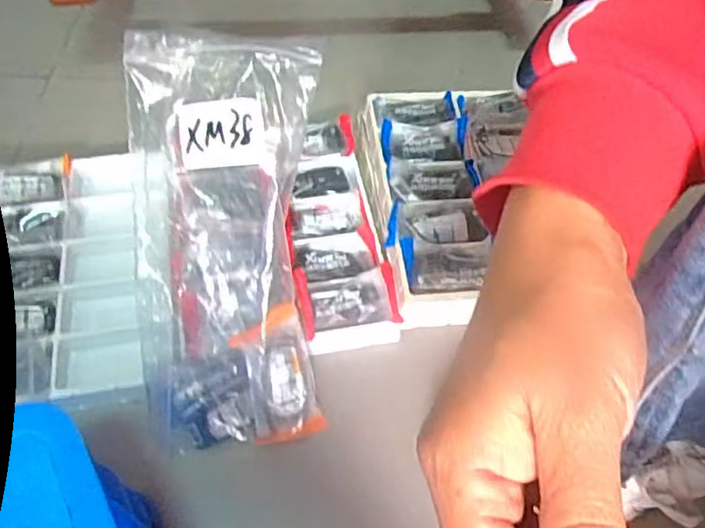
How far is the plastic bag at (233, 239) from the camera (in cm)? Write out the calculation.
Endpoints: (220, 37), (220, 444)
Real size ≈ 28.1 cm
Size in the image = 444 - 37 = 407 px
Focal length ≈ 590 px
Depth = focal length · real size / size in the image = 590 · 28.1 / 407 = 40.7 cm
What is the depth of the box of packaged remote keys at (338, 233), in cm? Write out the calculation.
Endpoints: (311, 122), (355, 349)
Real size ≈ 20.7 cm
Size in the image = √((355 - 311)² + (349 - 122)²) = 231 px
Depth = focal length · real size / size in the image = 590 · 20.7 / 231 = 52.9 cm
